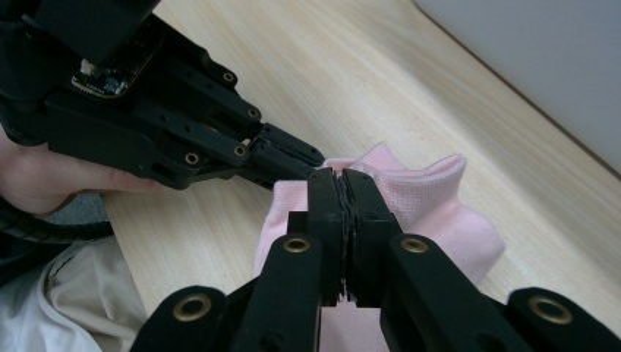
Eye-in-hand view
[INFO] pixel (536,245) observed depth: 154 millimetres
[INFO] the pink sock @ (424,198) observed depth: 122 millimetres
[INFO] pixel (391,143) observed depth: 187 millimetres
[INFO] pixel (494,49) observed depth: 185 millimetres
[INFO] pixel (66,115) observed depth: 107 millimetres
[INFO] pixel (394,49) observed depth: 216 millimetres
